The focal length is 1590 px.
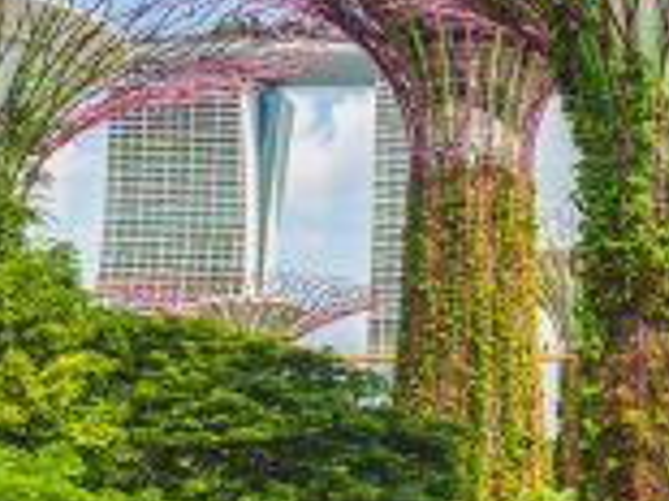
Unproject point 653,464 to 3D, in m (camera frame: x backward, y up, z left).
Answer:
(-9.75, -1.33, -1.97)

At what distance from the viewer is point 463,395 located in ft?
84.9

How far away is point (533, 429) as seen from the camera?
27.6m

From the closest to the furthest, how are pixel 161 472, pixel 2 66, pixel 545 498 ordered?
pixel 161 472 → pixel 2 66 → pixel 545 498

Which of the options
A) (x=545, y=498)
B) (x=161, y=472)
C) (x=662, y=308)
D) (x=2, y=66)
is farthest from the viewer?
(x=545, y=498)

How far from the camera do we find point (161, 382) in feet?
43.1

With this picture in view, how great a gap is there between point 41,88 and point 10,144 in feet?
2.62

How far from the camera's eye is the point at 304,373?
44.7ft

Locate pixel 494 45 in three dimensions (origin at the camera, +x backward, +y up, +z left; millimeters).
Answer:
(-26465, 3424, -2647)

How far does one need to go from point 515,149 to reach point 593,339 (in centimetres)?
1712

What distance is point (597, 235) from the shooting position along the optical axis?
10.3 meters

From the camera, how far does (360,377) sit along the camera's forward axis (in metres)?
14.0

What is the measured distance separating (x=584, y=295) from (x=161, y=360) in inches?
173

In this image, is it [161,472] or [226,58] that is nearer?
[161,472]

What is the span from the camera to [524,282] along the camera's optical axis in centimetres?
2700

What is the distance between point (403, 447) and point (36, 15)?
32.0 ft

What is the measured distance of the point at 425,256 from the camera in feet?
86.4

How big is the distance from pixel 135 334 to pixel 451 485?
9.64 ft

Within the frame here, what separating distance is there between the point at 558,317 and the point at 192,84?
2735 centimetres

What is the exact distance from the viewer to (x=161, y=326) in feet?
45.3

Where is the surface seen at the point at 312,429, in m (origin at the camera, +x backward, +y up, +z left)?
(-12.95, -1.41, 0.14)

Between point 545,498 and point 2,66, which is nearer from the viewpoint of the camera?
point 2,66
